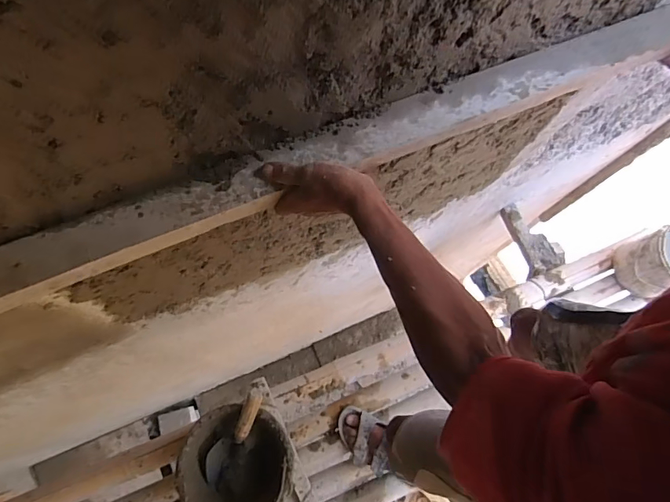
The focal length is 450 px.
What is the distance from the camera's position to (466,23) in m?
0.475

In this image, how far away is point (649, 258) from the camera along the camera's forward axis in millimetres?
1265

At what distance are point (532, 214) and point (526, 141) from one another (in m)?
1.251

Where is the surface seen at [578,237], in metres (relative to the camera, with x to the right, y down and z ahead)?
(1.279, -0.071, 2.361)

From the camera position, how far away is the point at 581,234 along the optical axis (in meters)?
2.352

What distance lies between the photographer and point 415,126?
1.796ft

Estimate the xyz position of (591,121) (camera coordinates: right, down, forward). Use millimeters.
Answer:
(642, -325, 1131)

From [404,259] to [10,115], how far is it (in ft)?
1.166

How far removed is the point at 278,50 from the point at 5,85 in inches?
8.19

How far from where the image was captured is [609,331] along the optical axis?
25.02 inches

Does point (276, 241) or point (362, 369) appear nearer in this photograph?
point (276, 241)

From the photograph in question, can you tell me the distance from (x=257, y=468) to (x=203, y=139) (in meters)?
0.883

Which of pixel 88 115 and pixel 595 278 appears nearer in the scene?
pixel 88 115

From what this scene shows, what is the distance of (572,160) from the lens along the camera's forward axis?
4.323ft

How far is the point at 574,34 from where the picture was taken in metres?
0.604

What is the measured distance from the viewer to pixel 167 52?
1.133 feet

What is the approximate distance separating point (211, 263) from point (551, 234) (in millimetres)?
2145

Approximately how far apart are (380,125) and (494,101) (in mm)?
152

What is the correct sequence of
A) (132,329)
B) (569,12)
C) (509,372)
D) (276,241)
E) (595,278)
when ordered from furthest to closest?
1. (595,278)
2. (132,329)
3. (276,241)
4. (569,12)
5. (509,372)

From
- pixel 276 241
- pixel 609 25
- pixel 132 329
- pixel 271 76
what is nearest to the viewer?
pixel 271 76

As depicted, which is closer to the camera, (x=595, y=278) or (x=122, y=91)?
(x=122, y=91)

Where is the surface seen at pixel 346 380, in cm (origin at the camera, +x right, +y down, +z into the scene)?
(3.2, 34.6, 119.9)

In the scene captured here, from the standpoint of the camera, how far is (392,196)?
91.4 centimetres
